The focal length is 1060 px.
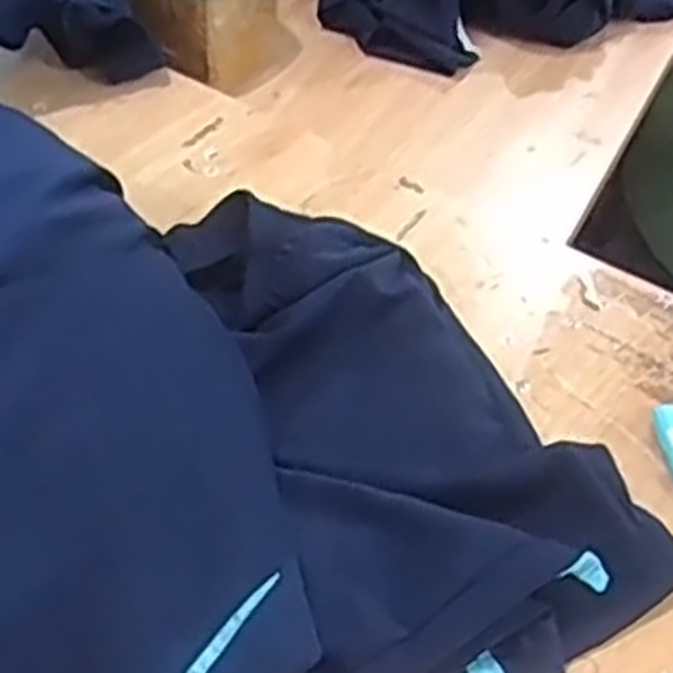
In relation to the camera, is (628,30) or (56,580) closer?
(56,580)

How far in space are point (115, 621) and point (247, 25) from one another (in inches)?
24.16

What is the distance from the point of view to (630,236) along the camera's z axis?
5.772ft

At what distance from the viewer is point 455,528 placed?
0.558 meters

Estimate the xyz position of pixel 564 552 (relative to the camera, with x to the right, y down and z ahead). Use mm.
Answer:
(117, 112, 555)

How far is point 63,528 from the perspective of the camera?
453mm

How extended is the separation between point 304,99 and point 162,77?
0.126 meters

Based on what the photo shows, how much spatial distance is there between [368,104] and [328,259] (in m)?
0.289

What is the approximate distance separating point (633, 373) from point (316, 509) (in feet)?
0.838

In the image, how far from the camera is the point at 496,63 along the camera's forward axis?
102.0cm

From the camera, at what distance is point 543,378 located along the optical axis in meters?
0.693

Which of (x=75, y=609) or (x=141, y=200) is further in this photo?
(x=141, y=200)

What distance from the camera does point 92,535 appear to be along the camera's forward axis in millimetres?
455

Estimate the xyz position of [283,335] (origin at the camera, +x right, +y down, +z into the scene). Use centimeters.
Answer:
(-3.3, 0.0, 66.1)

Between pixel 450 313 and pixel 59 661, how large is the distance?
36.1cm

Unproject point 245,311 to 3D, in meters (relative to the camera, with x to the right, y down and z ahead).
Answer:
(-0.059, -0.016, 0.679)

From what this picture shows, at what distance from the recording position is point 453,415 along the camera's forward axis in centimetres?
63.5

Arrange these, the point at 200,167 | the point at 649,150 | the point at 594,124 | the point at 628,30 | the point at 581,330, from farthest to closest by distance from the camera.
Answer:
the point at 649,150 → the point at 628,30 → the point at 594,124 → the point at 200,167 → the point at 581,330

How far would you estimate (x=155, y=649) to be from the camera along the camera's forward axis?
0.452m

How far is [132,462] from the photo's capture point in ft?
1.540

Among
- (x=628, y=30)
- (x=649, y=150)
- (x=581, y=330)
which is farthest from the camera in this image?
(x=649, y=150)

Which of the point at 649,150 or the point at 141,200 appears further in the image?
the point at 649,150

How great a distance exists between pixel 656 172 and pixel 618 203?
0.458ft
